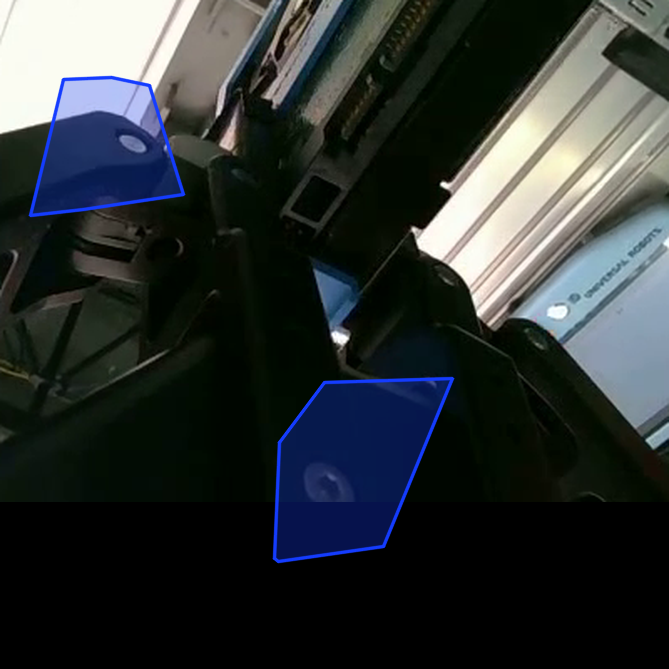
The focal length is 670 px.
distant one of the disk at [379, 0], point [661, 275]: point [661, 275]
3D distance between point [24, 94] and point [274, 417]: 49 cm
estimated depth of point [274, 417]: 7 cm
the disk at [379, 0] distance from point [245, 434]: 8 cm
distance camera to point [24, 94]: 48 cm
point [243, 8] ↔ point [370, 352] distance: 37 cm
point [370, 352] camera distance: 13 cm
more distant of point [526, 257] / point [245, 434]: point [526, 257]
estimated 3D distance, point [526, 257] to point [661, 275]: 11 cm
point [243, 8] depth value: 44 cm
